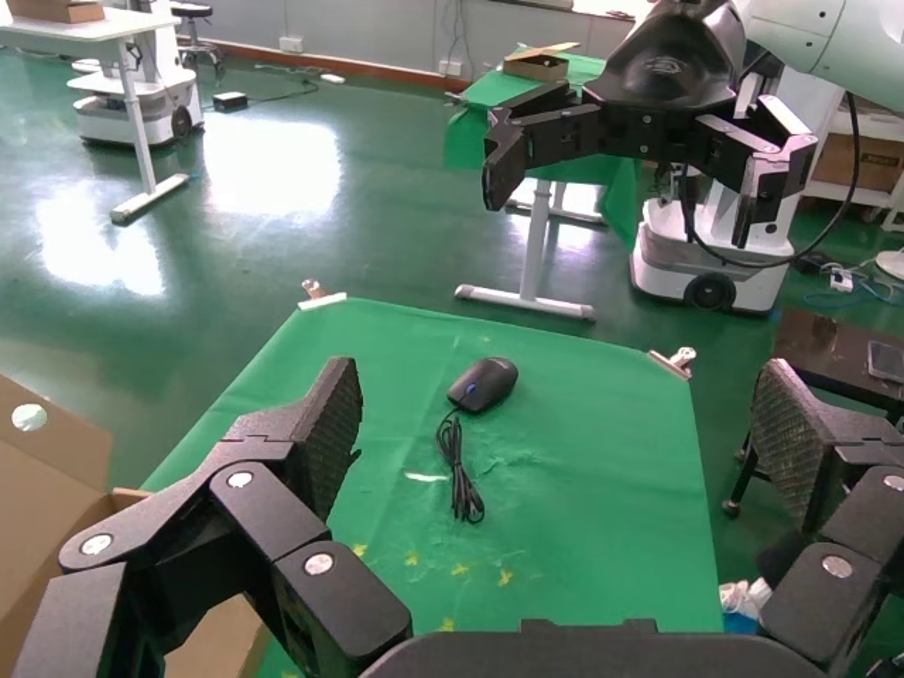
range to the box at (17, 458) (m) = 0.519
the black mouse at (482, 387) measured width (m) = 0.064
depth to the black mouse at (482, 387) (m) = 0.823
